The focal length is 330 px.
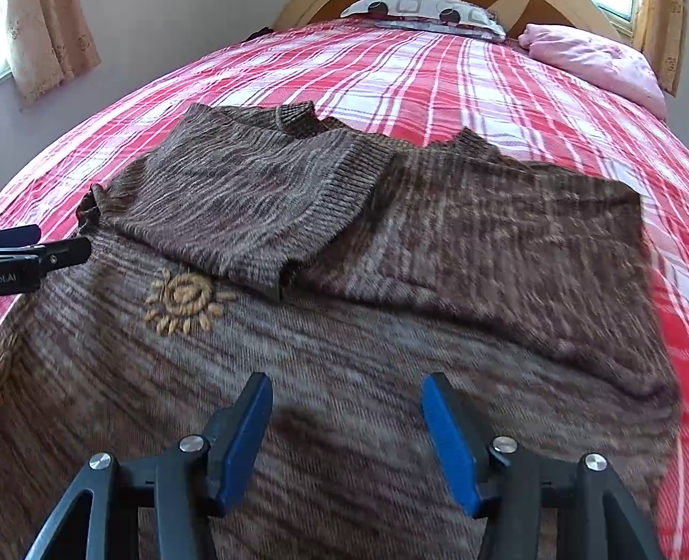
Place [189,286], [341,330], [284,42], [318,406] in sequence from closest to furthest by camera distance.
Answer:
[318,406]
[341,330]
[189,286]
[284,42]

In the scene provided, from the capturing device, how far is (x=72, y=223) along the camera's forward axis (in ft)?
0.737

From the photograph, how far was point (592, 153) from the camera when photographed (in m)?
0.281

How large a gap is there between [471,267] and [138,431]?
17.4 centimetres

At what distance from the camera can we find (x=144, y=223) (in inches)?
7.61

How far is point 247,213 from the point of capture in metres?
0.200

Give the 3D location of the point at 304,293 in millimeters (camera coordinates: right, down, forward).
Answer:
(-20, 6, 159)

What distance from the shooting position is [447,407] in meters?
0.087

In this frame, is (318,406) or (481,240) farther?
(481,240)

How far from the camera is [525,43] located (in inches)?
32.61

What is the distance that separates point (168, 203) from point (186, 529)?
223mm

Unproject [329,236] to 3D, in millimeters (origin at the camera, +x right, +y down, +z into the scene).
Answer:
(-8, -23, 171)

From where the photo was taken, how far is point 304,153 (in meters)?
0.221

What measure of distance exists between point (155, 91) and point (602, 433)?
78.7cm

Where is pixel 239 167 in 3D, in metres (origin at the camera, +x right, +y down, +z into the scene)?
(-0.080, -0.087, 0.235)

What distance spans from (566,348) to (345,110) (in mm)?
307

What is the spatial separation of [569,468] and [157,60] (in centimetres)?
197.8

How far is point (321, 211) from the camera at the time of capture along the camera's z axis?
0.613 ft

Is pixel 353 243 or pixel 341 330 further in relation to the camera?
pixel 353 243

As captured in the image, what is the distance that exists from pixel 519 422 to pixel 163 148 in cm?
33.8

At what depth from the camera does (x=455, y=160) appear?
220 mm

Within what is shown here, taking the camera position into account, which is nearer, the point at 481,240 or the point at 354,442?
the point at 354,442

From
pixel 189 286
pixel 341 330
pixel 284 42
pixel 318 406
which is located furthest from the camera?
pixel 284 42
